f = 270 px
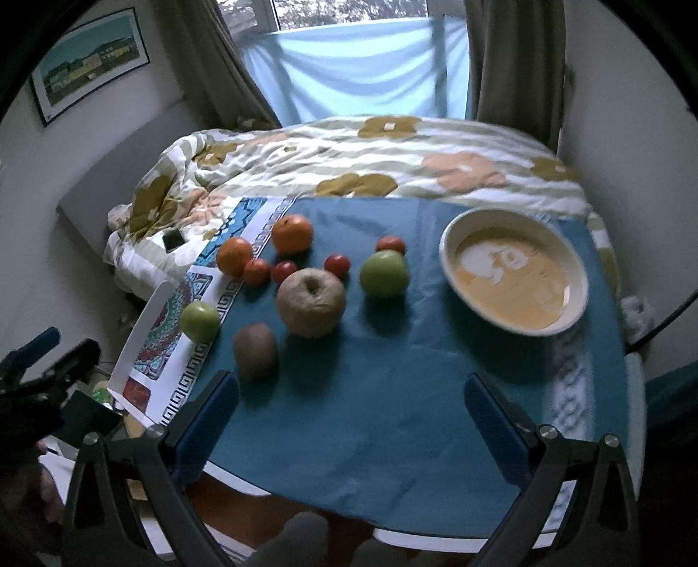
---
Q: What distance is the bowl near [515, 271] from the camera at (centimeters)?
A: 29.0
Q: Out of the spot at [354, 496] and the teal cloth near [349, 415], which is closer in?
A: spot at [354, 496]
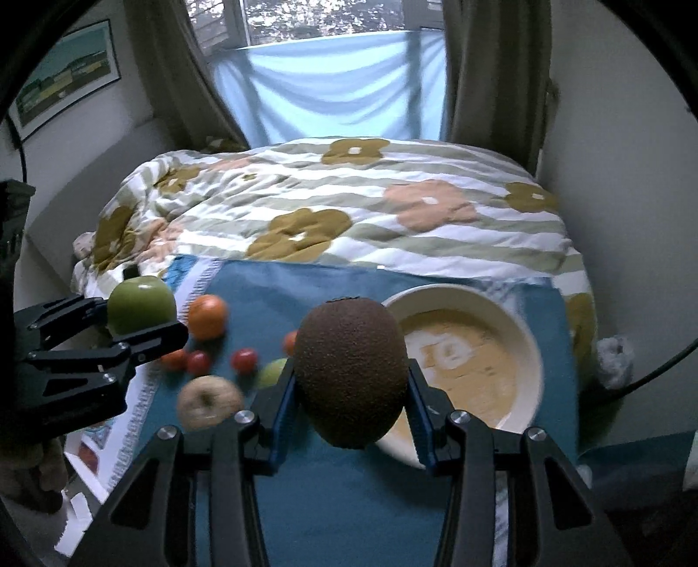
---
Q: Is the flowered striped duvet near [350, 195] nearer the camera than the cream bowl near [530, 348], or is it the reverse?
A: cream bowl
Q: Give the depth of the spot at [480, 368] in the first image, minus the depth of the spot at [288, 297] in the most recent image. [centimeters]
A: -11.3
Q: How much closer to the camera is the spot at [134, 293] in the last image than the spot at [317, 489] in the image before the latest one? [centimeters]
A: 7.5
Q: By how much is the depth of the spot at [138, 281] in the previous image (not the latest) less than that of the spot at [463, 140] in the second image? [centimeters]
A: 36.1
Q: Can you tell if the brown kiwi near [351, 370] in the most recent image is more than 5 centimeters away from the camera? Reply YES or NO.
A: YES.
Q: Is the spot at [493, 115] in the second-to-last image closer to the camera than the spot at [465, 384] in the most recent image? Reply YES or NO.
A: NO.
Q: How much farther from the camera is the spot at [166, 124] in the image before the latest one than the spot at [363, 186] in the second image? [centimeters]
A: 20.6
